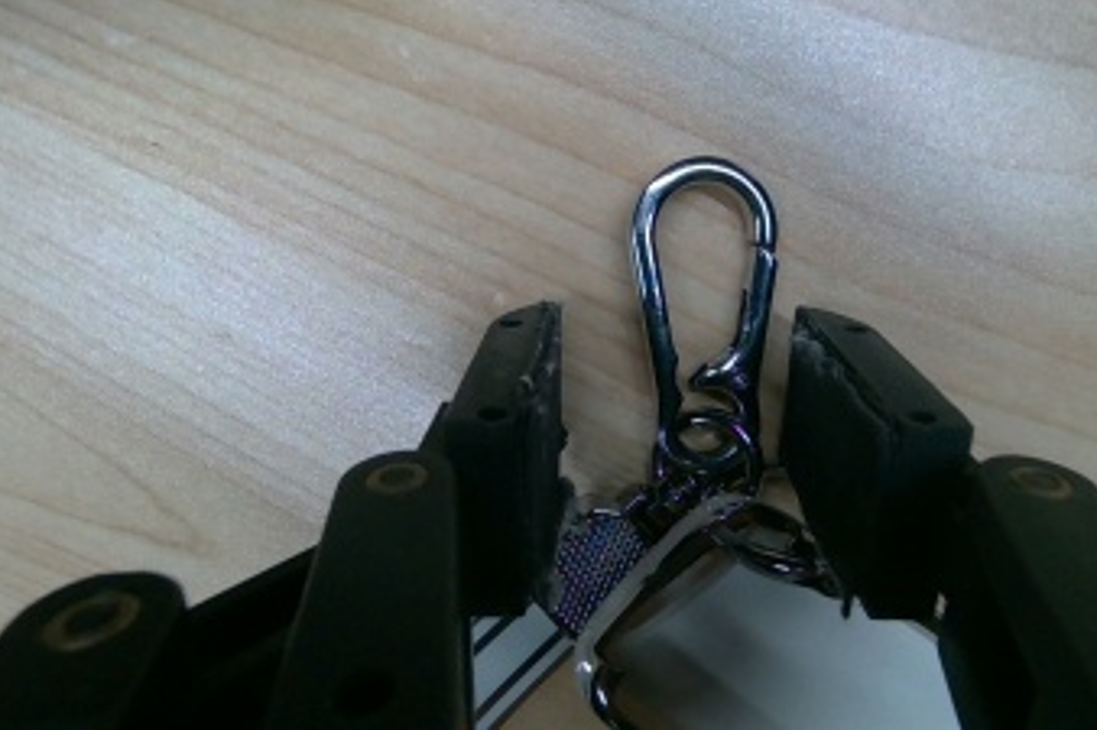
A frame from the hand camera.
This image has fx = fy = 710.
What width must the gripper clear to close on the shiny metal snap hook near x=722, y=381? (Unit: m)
0.019m
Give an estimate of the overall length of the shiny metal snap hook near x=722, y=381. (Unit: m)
0.047m
